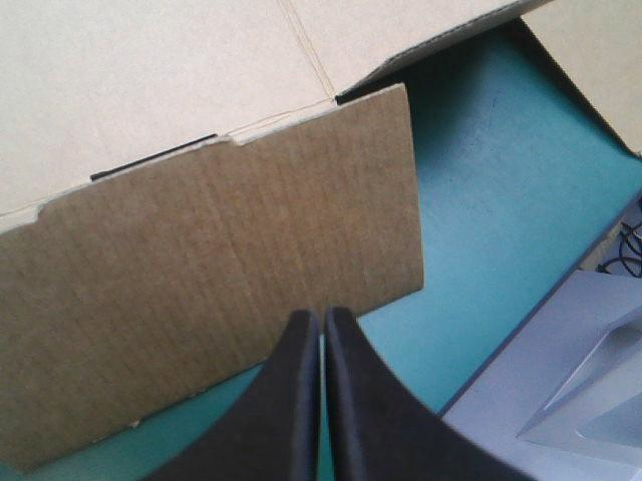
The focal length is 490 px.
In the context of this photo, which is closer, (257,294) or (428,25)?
(257,294)

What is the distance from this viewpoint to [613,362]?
13.07 inches

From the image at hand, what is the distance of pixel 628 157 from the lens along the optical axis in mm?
247

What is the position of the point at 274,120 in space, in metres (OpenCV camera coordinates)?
(-0.020, -0.046, 0.237)

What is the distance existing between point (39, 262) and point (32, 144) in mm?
96

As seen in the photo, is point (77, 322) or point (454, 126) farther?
point (454, 126)

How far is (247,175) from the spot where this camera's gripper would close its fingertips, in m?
0.065

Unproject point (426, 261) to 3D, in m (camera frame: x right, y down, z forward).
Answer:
(0.050, 0.021, 0.226)

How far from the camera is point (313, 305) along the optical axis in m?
0.203

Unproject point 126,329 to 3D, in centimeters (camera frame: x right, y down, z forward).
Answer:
(-6.6, 4.0, 17.5)

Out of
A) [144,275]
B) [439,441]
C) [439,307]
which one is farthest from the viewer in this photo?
[439,307]

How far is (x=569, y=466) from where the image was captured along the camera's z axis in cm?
41.7

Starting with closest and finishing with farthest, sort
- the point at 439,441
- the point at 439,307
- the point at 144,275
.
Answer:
the point at 439,441
the point at 144,275
the point at 439,307

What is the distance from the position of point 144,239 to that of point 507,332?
0.515ft

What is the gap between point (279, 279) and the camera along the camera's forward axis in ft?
0.619

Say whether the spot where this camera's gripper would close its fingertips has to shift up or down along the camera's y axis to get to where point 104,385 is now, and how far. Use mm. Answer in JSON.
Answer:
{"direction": "down", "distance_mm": 31}

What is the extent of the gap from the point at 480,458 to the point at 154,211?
0.122 m

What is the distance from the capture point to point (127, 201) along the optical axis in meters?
0.151

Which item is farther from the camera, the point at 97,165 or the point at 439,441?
the point at 97,165

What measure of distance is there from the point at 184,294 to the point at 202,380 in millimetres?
46

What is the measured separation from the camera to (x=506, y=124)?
0.812ft

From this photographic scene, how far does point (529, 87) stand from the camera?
0.833 ft

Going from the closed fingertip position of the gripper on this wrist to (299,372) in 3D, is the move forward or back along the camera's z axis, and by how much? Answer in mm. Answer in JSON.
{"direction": "back", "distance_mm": 33}

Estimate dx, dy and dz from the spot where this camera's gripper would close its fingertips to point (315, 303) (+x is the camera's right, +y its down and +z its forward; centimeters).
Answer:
(-0.2, 0.4, 8.2)

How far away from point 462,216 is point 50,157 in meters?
0.189

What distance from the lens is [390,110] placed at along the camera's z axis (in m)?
0.167

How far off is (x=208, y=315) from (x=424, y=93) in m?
0.150
